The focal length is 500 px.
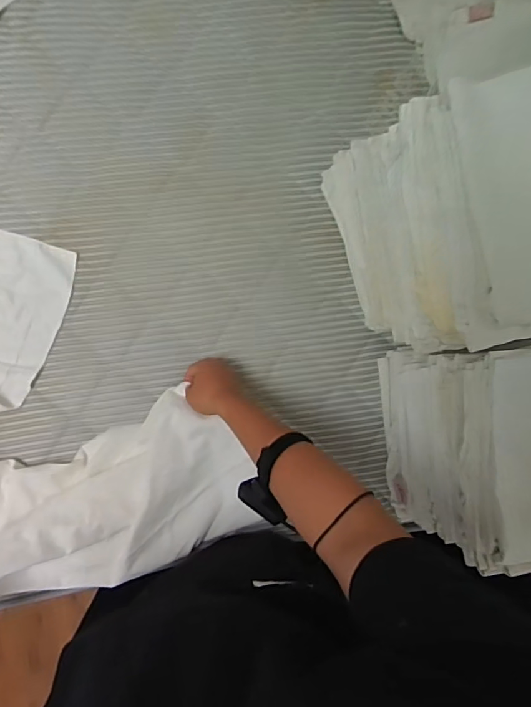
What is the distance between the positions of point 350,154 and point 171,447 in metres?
0.516

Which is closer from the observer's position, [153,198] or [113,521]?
[113,521]

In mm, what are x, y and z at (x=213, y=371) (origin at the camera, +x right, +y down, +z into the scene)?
(-73, 29, 699)

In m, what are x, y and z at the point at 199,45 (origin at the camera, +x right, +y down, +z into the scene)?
(-0.104, -0.475, 0.852)

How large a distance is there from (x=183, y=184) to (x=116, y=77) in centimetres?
18.6

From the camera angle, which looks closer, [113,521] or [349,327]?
[113,521]

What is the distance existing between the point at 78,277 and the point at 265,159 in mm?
353

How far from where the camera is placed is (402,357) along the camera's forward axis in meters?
0.794

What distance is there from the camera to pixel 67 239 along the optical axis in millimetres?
806

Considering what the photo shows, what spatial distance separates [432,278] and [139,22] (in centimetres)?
62.2

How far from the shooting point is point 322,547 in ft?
1.624

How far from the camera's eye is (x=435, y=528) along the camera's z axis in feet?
2.424

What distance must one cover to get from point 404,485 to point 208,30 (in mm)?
783

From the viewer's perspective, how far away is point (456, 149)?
55.9 cm

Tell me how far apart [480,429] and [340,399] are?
27.1 cm

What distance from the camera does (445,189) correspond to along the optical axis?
57.2 cm

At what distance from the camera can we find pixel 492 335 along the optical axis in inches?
21.82

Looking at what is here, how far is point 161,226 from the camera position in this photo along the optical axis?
2.737ft

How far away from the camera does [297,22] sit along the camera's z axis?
852 mm

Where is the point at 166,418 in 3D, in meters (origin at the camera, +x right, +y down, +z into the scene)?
(-0.151, 0.103, 0.754)

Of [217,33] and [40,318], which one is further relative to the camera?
[217,33]
